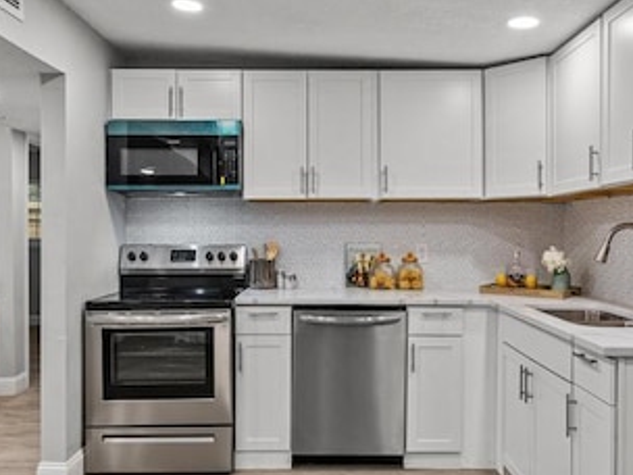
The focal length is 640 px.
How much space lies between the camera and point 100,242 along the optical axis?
3679 mm

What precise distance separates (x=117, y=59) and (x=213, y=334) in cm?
182

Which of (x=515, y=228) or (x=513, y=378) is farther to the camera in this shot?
(x=515, y=228)

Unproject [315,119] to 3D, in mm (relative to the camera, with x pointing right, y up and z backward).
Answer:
(-4, 695, -3842)

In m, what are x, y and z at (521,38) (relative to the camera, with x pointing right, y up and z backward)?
(1.10, 1.06, -3.45)

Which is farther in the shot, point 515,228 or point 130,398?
point 515,228

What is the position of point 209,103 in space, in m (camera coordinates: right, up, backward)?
(-0.63, 0.79, -3.81)

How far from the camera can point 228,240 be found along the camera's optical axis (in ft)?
13.6

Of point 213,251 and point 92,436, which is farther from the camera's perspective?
point 213,251

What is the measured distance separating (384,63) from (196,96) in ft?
3.81

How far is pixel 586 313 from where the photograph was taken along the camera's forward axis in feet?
10.1

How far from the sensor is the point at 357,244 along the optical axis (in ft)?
13.7

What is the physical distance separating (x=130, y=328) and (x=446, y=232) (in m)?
2.07

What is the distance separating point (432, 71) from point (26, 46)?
222 centimetres

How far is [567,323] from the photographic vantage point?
99.8 inches

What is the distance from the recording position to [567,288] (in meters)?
3.73

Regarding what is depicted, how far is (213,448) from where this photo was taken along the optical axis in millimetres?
3389

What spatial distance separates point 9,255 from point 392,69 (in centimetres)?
346

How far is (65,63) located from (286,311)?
1.68 meters

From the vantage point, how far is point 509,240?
414 cm

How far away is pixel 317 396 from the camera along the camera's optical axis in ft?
11.4
